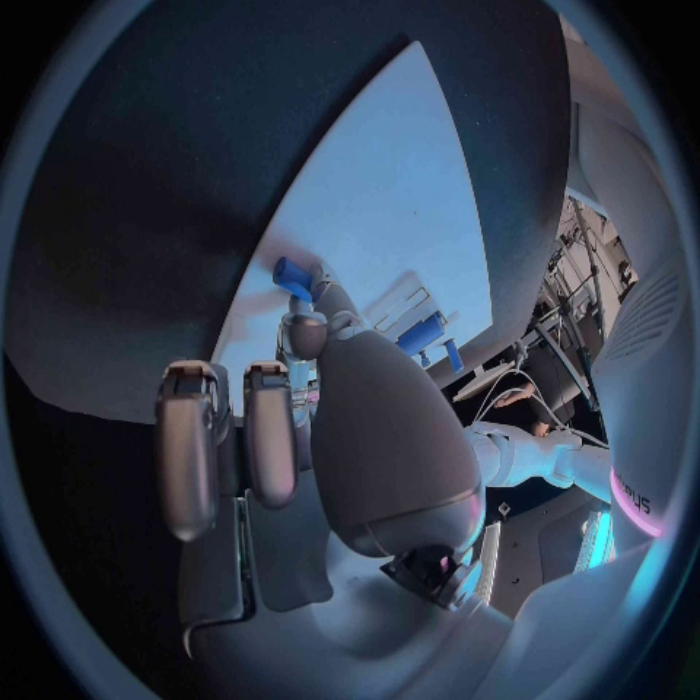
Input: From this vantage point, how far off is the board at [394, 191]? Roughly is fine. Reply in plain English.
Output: About 96 mm from the camera.
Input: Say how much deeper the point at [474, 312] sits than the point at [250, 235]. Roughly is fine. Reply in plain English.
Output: I'd say 153 mm.
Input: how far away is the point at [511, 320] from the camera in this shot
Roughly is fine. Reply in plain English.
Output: I'd say 353 mm.
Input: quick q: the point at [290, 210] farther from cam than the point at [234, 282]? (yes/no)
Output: no
